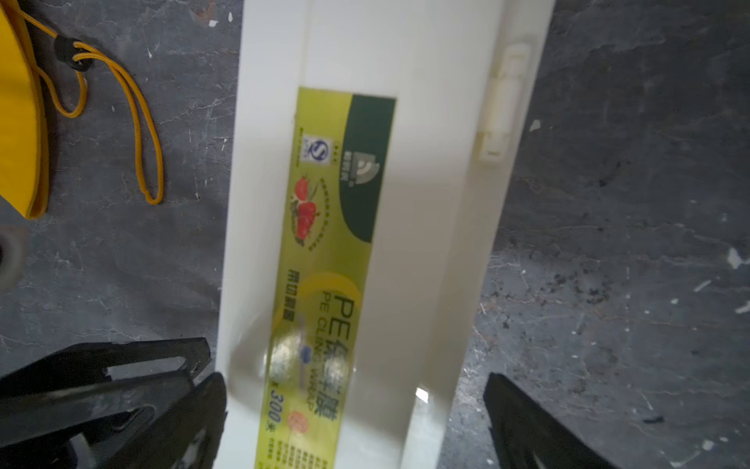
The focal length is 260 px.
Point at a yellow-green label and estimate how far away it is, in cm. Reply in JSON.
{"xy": [342, 122], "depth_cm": 7.5}
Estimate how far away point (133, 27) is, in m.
0.191
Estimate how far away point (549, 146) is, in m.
0.141
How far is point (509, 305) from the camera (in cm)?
15.4
